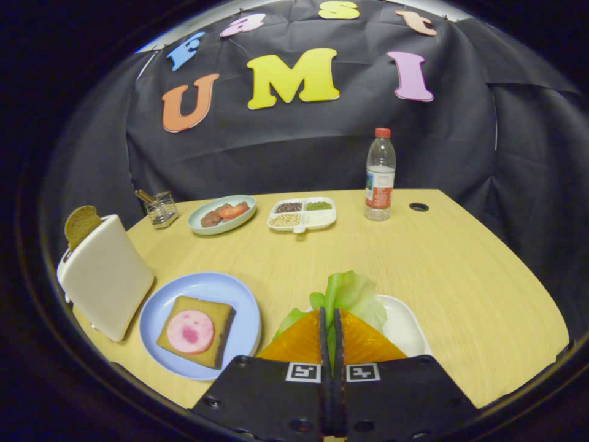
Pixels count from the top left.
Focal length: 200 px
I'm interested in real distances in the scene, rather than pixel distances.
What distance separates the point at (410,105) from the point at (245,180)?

73.6 cm

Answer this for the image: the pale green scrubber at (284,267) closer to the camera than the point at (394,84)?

can't see any pale green scrubber

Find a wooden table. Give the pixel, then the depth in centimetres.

(462,264), 23.6 cm

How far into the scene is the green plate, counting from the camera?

52.4 cm

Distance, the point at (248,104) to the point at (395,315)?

86.5 cm

